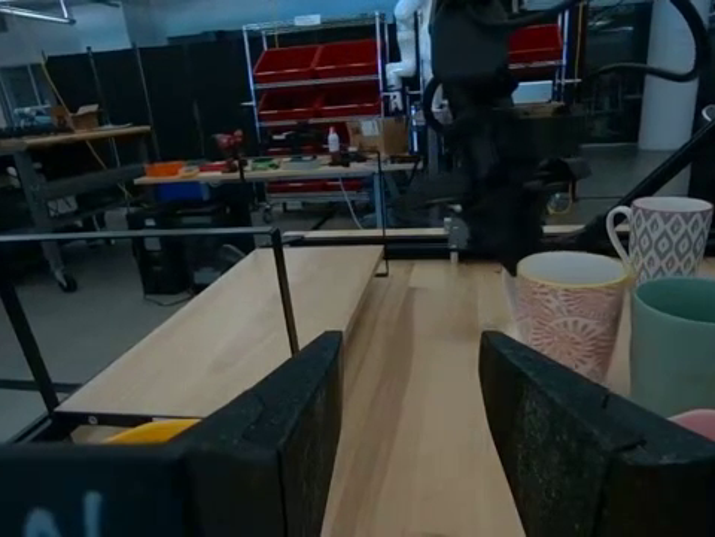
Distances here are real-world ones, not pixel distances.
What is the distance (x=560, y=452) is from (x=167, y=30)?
4.93 meters

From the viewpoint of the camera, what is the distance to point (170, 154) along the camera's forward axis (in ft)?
13.91

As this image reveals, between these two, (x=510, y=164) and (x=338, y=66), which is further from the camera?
(x=338, y=66)

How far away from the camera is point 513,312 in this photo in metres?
0.56

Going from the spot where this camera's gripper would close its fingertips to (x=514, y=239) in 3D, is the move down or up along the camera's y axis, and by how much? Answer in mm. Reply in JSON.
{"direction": "up", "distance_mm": 46}

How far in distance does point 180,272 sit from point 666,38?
172.90 inches

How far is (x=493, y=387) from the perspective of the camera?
0.315 ft

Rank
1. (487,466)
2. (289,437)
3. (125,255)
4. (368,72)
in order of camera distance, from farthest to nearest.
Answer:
(125,255) > (368,72) > (487,466) > (289,437)

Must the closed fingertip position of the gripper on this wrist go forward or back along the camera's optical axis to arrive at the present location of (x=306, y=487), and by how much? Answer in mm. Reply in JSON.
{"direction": "back", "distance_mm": 38}

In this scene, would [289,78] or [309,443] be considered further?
[289,78]

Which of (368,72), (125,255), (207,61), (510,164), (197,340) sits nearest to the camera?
(510,164)

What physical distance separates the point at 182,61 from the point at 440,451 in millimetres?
4392

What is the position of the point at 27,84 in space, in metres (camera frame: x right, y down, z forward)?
(-2.960, -1.653, 4.425)

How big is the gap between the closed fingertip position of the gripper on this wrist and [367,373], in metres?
0.36

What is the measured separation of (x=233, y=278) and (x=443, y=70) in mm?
376

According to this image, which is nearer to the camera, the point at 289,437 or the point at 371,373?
the point at 289,437

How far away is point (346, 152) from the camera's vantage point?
3.19 m

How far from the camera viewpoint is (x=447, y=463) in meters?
0.34

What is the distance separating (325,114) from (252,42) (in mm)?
1020

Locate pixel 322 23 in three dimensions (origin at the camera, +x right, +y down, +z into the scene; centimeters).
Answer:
(-27.8, -196.8, 389.1)

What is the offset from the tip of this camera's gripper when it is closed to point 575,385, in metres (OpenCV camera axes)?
(0.021, -0.001, -0.032)

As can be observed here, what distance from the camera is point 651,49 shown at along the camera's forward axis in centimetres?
415.1

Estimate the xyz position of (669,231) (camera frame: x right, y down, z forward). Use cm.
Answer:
(34.4, -4.0, 51.5)

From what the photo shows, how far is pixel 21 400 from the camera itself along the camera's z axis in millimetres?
2308

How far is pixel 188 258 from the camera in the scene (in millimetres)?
3450

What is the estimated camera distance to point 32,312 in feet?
10.71

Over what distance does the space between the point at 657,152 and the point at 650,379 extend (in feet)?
15.05
